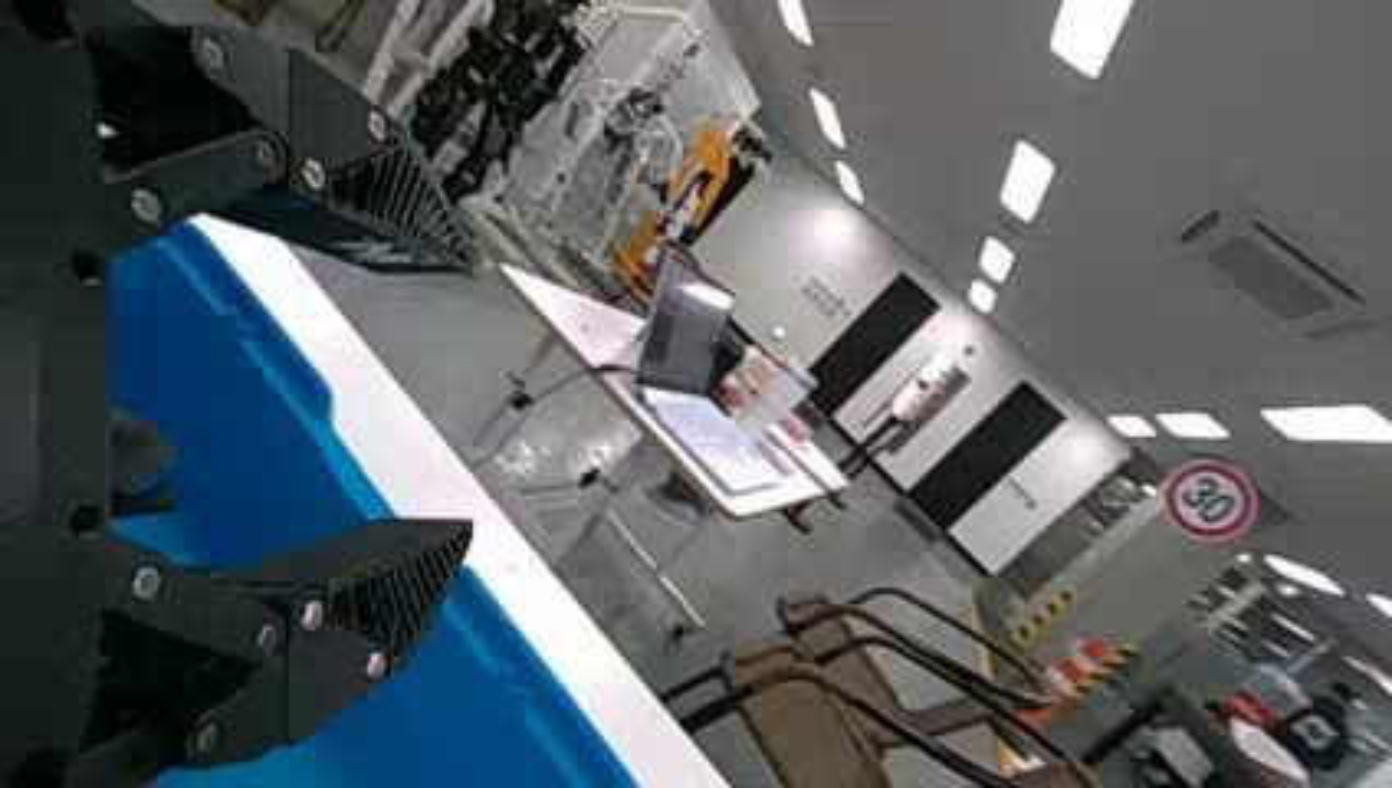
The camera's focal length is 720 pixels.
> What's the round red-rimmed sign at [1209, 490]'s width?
0.494 metres
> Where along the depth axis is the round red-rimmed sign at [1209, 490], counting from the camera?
4.082 metres
